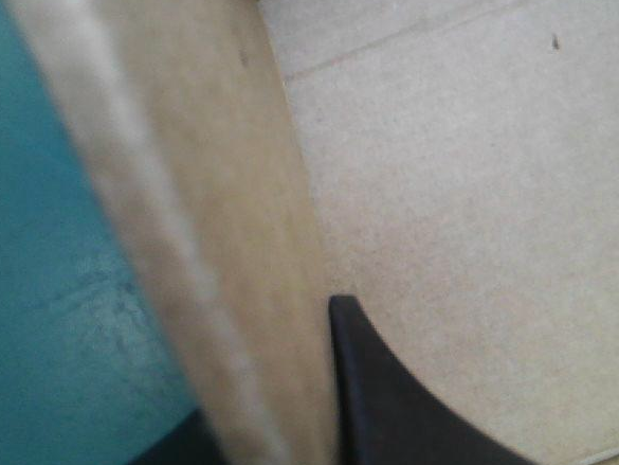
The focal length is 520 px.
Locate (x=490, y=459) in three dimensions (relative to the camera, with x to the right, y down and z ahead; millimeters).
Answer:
(20, 25, 62)

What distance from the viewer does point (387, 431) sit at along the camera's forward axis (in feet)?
0.226

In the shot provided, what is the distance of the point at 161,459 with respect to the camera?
0.211 ft

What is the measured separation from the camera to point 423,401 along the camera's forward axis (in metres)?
0.077

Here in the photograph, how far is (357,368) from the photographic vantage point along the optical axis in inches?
3.42

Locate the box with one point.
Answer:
(240, 213)

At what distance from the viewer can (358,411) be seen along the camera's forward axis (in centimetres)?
7.5

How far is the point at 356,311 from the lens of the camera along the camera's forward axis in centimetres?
10.8

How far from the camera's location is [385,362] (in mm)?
88

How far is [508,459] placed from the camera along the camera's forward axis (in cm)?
6.2
